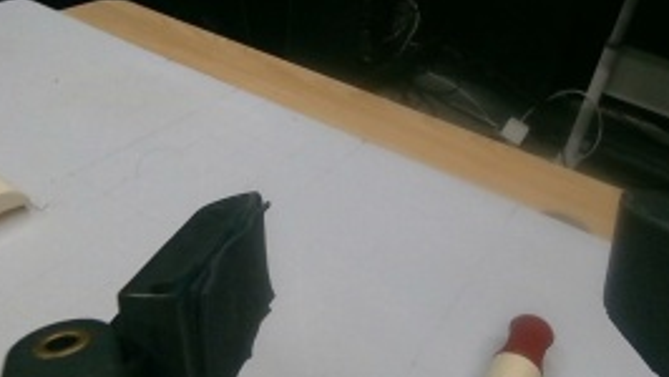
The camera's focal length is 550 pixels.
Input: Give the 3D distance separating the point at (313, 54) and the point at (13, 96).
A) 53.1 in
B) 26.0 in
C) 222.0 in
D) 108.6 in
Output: A) 53.1 in
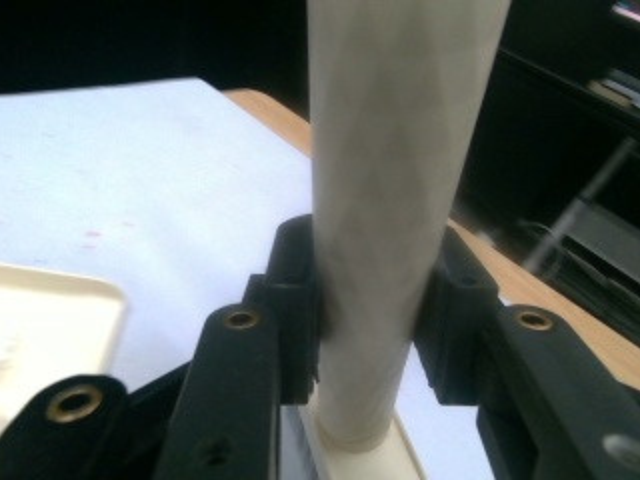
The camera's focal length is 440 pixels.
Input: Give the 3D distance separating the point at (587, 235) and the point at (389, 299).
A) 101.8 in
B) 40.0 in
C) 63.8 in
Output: C) 63.8 in
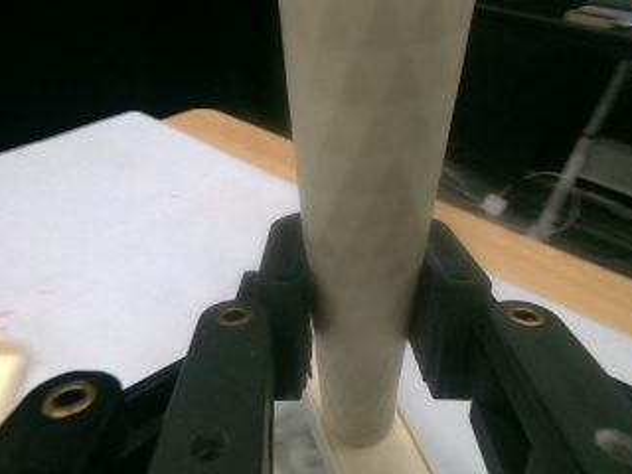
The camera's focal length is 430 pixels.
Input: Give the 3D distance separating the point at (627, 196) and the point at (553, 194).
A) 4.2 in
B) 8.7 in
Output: B) 8.7 in
